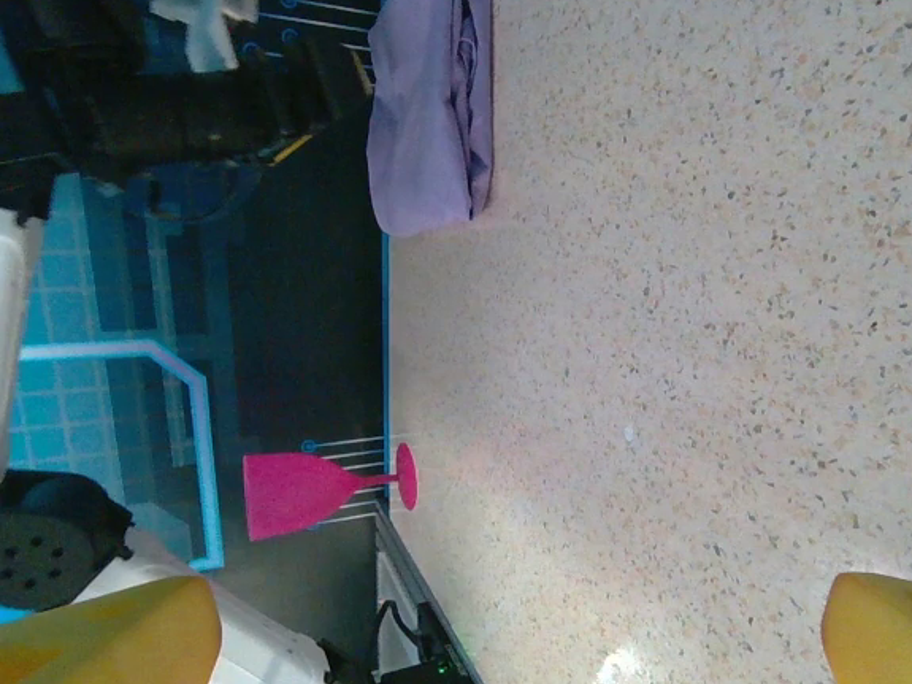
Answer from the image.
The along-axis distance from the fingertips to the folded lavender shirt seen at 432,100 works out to 438 mm.
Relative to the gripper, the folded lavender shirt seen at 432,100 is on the left.
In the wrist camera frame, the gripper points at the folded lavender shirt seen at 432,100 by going up.
